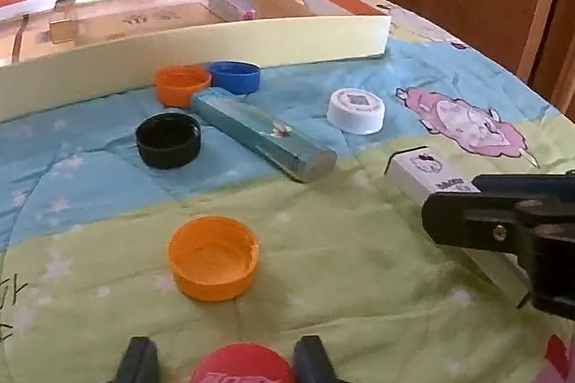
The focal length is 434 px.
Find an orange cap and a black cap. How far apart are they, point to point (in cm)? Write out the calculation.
Orange cap: at (181, 84), depth ~ 23.0 cm
Black cap: at (169, 141), depth ~ 19.9 cm
Gap across the image ~ 4.0 cm
Depth gap = 23.0 - 19.9 = 3.1 cm
Distance = sqrt(gap across the image**2 + depth gap**2) = sqrt(4.0**2 + 3.1**2) = 5.1 cm
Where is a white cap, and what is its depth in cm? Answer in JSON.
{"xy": [356, 109], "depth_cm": 20.7}
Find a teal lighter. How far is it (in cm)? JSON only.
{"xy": [264, 134], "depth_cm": 19.2}
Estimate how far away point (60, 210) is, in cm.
17.3
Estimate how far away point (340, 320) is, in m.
0.137
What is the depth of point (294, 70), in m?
0.260
